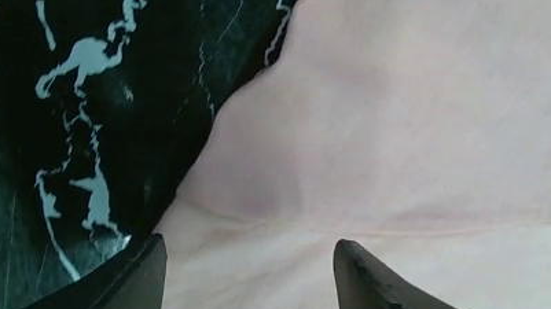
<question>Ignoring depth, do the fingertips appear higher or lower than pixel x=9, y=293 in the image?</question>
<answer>higher</answer>
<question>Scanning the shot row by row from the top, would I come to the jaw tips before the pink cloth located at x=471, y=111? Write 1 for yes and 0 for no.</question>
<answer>0</answer>
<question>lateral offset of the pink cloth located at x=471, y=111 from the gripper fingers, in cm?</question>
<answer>right: 7.8</answer>
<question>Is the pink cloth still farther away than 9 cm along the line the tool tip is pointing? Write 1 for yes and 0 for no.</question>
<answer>0</answer>
